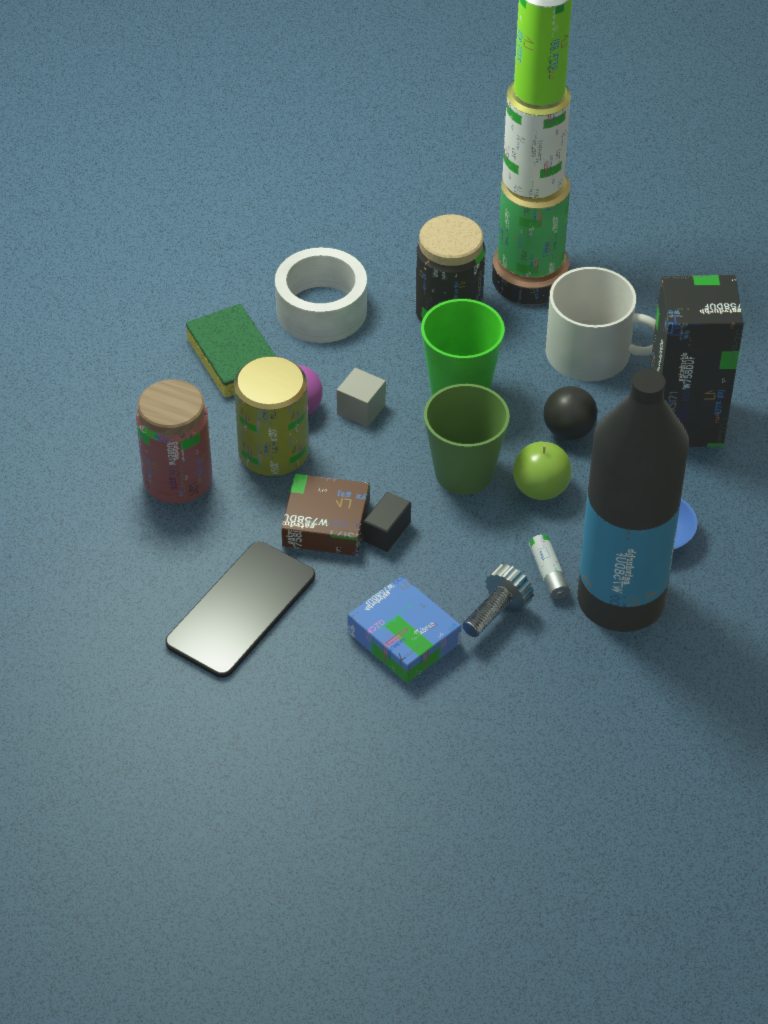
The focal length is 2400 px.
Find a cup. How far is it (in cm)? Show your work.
Position in the image: (461, 343)
Edges: (459, 299), (469, 383)
Span in the image = sqrt((469 - 459)**2 + (383 - 299)**2) = 85 px
Actual span ~ 9.4 cm
Distance = focal length * actual span / span in the image = 2400 * 9.4 / 85 = 265.4 cm
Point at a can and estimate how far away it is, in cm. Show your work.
Position in the image: (535, 146)
Edges: (504, 139), (566, 142)
Span in the image = sqrt((566 - 504)**2 + (142 - 139)**2) = 62 px
Actual span ~ 6.5 cm
Distance = focal length * actual span / span in the image = 2400 * 6.5 / 62 = 251.6 cm
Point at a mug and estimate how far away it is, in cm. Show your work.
Position in the image: (592, 324)
Edges: (597, 380), (605, 269)
Span in the image = sqrt((605 - 597)**2 + (380 - 269)**2) = 111 px
Actual span ~ 12.1 cm
Distance = focal length * actual span / span in the image = 2400 * 12.1 / 111 = 261.6 cm
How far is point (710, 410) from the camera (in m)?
2.476
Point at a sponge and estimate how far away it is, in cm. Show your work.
Position in the image: (227, 344)
Edges: (203, 362), (257, 328)
Span in the image = sqrt((257 - 203)**2 + (362 - 328)**2) = 64 px
Actual span ~ 7.2 cm
Distance = focal length * actual span / span in the image = 2400 * 7.2 / 64 = 270.0 cm
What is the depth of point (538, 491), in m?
2.439
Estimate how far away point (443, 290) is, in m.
2.571
